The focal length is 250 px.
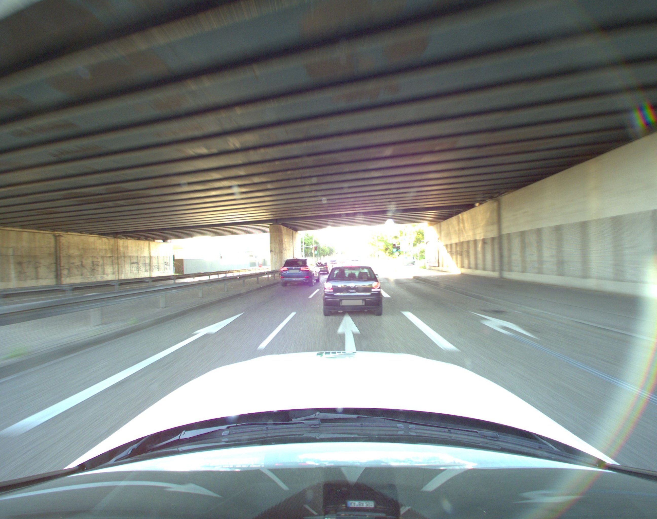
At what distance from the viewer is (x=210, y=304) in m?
8.54

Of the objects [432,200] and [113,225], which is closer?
[432,200]

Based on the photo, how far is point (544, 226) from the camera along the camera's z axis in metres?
10.6

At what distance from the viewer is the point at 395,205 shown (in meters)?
17.4

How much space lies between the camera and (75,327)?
17.8 ft

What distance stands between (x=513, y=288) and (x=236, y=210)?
16.1 m

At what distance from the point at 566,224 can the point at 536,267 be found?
93.1 inches

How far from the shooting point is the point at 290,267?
14.0 metres

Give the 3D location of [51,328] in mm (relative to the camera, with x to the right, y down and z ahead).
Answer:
(-6281, 1543, 5488)

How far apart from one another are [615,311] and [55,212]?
26.2 metres

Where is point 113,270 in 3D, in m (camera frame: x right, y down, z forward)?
(-24.02, 1.28, 26.88)

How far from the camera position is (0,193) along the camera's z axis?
11215 millimetres

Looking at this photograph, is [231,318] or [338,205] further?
[338,205]

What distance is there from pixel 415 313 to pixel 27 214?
23.6 m

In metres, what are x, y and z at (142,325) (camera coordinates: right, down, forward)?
(-4.45, 1.55, 5.73)

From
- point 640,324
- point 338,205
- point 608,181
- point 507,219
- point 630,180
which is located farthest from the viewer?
point 338,205

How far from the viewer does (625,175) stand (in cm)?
730

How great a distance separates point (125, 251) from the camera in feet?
92.7

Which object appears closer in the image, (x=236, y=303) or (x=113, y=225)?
(x=236, y=303)

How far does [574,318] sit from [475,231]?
12.3m

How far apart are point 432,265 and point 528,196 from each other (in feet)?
49.5

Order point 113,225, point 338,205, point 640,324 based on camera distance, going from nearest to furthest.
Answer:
1. point 640,324
2. point 338,205
3. point 113,225

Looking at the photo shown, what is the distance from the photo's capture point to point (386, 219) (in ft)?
78.2
